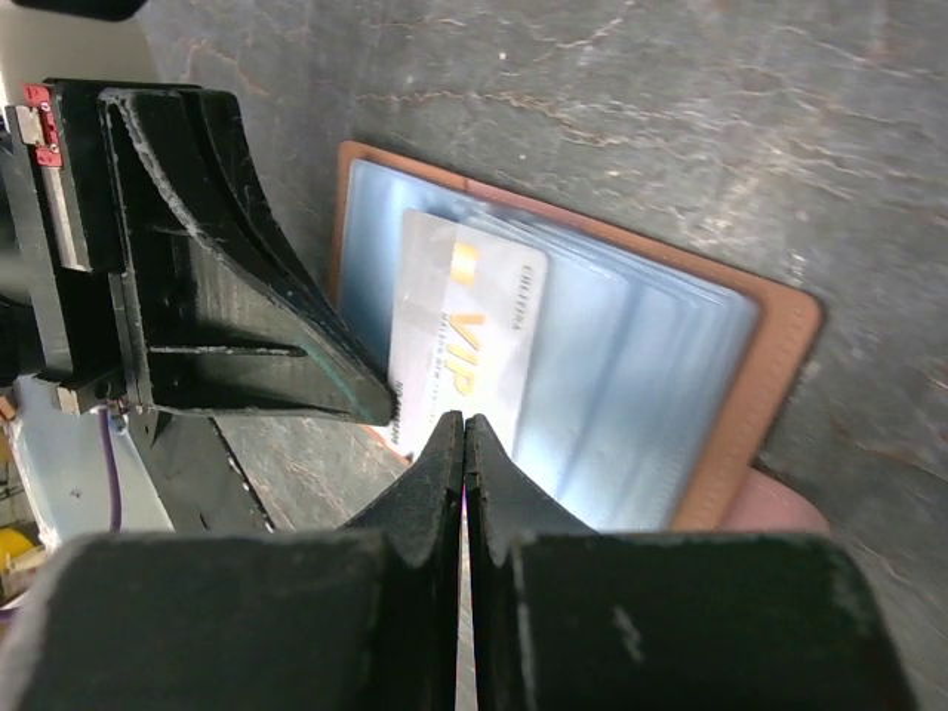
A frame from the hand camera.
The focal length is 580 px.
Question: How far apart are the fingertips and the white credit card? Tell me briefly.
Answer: approx 1.6 inches

